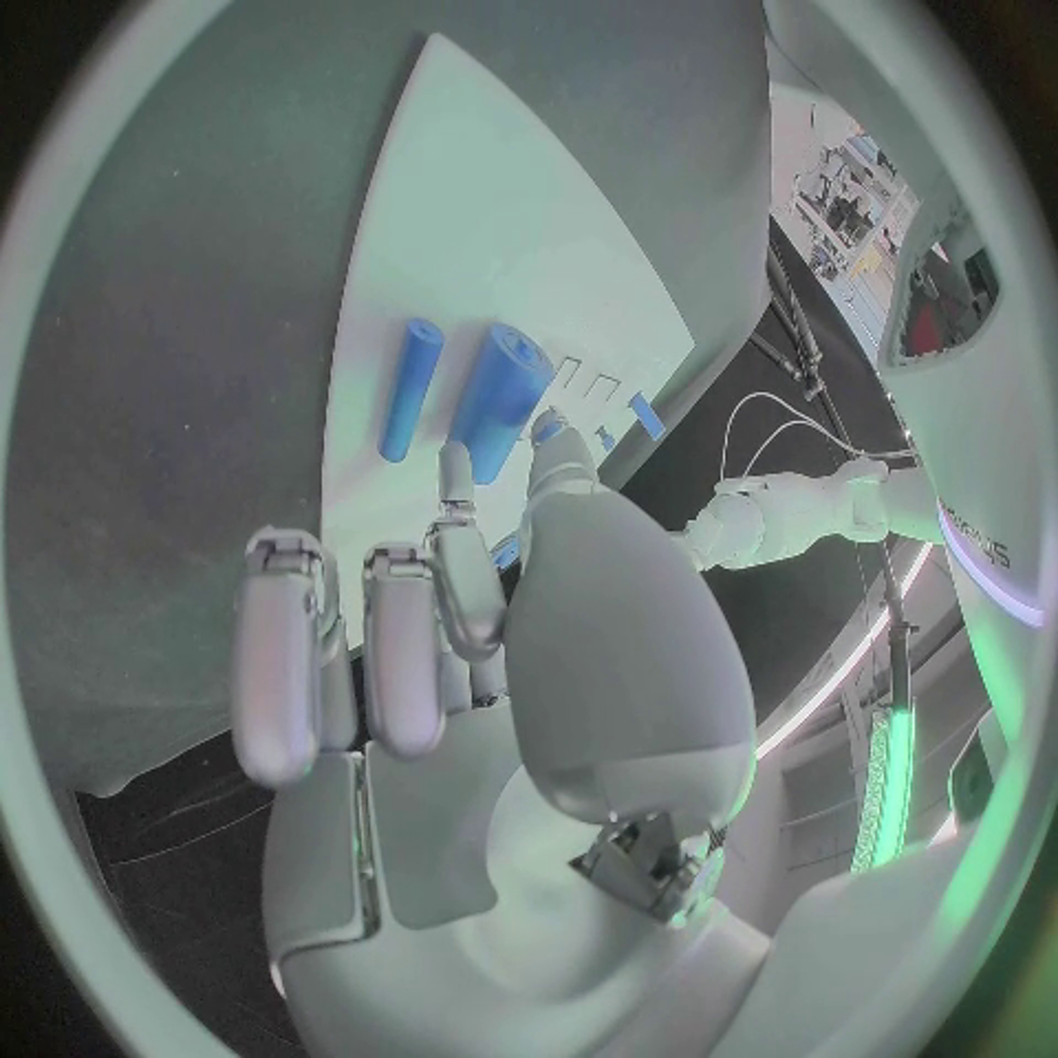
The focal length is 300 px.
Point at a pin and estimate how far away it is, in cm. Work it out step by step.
Pixel: (413, 386)
Edges: (392, 462), (427, 323)
Size in pixels = √((427 − 392)² + (462 − 323)²) = 143 px
True size ≈ 5.1 cm
Depth = focal length × true size / size in pixels = 300 × 5.1 / 143 = 10.7 cm
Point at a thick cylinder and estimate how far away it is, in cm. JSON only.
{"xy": [501, 395], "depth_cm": 11.9}
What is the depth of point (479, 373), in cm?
11.9
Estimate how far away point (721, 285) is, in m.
0.231
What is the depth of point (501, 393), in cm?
11.8
